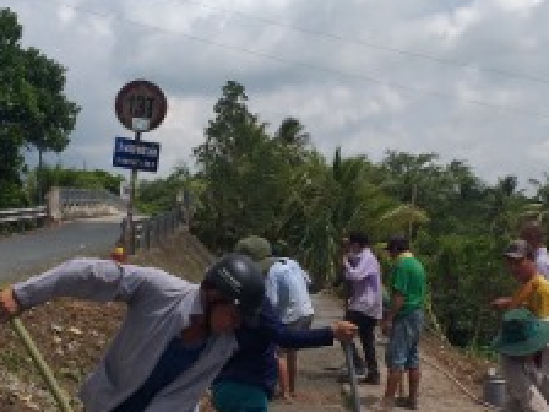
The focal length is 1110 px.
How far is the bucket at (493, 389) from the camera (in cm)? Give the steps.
Opposite edges: (495, 371), (495, 407)
True size: about 36.6 cm
Size in the image = 407 - 371 = 36 px
Depth = focal length * true size / size in the image = 1110 * 36.6 / 36 = 1128.5 cm
